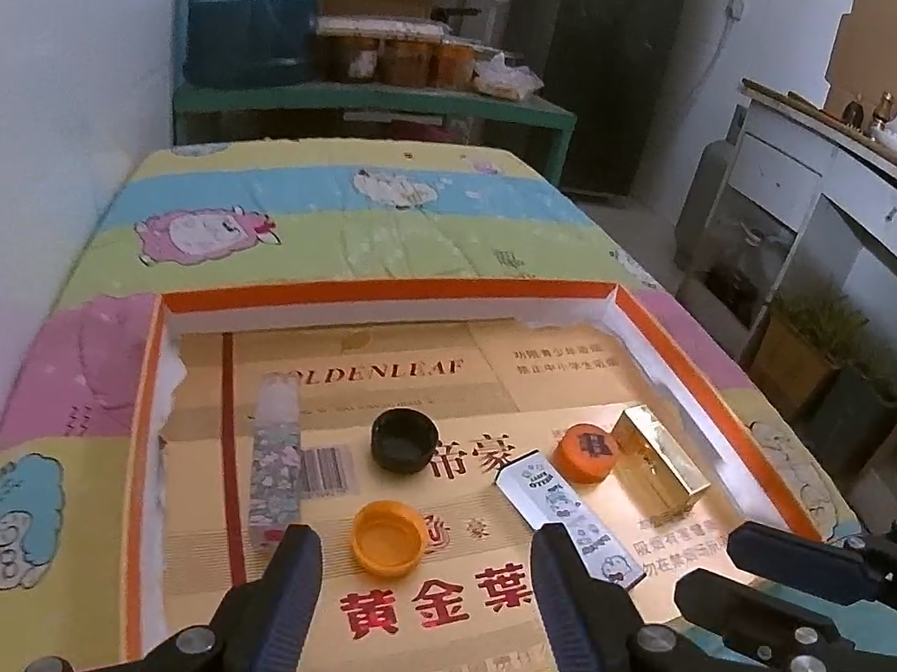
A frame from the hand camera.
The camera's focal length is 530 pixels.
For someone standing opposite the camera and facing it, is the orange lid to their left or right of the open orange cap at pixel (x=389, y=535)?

left

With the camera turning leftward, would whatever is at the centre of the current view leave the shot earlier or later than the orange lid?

later

